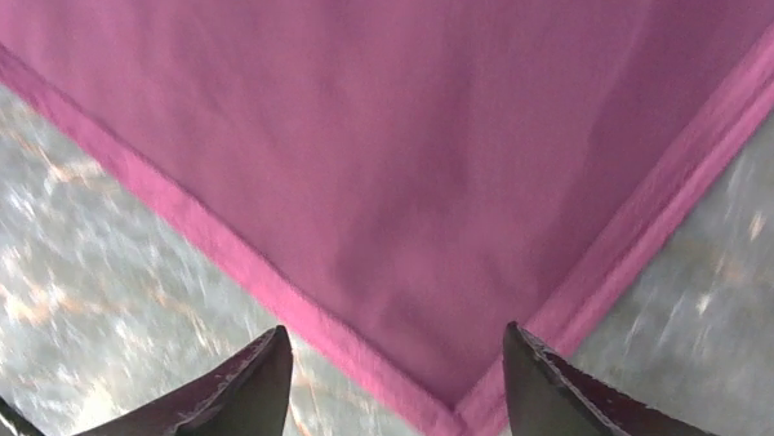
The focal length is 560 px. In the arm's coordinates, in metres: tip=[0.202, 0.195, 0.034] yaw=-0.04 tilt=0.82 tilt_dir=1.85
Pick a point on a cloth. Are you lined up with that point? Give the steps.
Cloth: pixel (430, 139)
Where the gripper would land if lowered vertically: (429, 317)
Gap right in the image ≈ 0.001 m
Gap up in the image ≈ 0.056 m
Image right, in the arm's axes = (cos(yaw), sin(yaw)) = (cos(-0.04), sin(-0.04)) = (0.999, -0.040)
Image up, in the arm's axes = (-sin(yaw), cos(yaw)) = (0.040, 0.999)
Move = gap right × image right + gap up × image up = 0.001 × (0.999, -0.040) + 0.056 × (0.040, 0.999) = (0.003, 0.056) m
Target = tip + move = (0.202, 0.195) + (0.003, 0.056) = (0.205, 0.251) m
Distance to move = √(0.003² + 0.056²) = 0.056 m
Lined up (within 0.02 m)? 0.056 ≥ 0.02, so no
